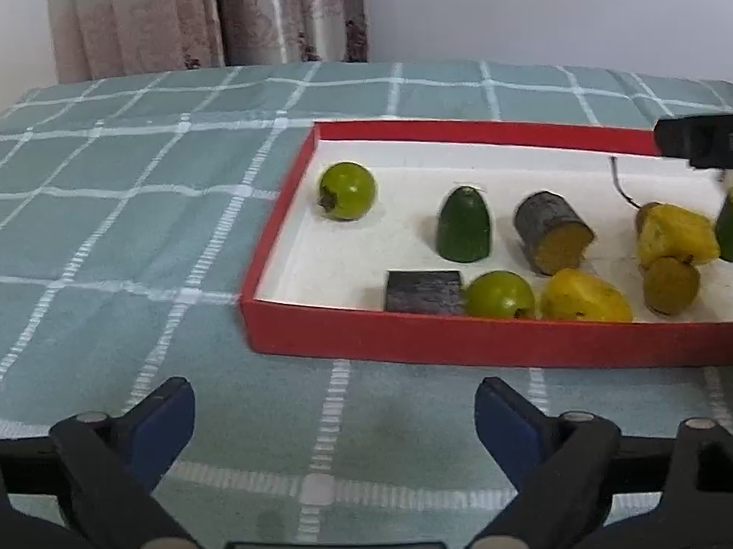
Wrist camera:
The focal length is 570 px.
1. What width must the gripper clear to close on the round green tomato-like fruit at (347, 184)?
1.4 inches
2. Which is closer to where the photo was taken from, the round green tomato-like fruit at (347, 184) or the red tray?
The red tray
